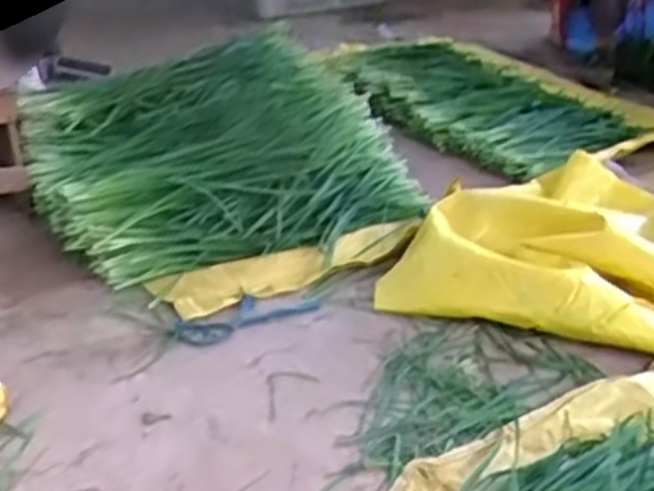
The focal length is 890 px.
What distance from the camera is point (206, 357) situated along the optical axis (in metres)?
1.220

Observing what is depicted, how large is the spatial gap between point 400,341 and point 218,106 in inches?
22.60

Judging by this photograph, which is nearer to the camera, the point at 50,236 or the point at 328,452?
the point at 328,452

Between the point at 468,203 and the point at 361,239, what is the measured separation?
0.199 meters

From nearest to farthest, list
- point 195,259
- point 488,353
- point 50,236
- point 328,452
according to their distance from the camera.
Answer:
point 328,452 < point 488,353 < point 195,259 < point 50,236

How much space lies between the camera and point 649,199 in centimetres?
146.0

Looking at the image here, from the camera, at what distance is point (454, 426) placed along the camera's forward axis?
42.13 inches

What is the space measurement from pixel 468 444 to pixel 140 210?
648 millimetres

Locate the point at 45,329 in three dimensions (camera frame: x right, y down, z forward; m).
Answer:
(-0.400, 0.119, 1.269)

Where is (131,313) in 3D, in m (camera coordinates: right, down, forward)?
(-0.286, 0.099, 1.304)

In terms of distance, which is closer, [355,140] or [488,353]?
[488,353]

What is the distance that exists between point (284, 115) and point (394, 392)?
1.889 ft

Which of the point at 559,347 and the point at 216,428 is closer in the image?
the point at 216,428

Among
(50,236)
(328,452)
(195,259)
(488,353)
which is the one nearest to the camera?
(328,452)

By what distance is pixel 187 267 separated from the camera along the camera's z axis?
1374mm

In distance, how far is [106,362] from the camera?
1205 millimetres

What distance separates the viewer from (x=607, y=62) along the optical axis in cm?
207.7

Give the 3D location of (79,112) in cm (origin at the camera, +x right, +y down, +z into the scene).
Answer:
(-46.9, -25.2, 169.3)

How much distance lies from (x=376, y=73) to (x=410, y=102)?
13.5cm

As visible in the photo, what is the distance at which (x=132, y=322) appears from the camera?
1.284 meters

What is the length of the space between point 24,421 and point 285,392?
32.3 centimetres

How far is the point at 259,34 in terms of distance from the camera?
5.775 feet

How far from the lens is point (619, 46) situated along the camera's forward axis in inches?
82.05
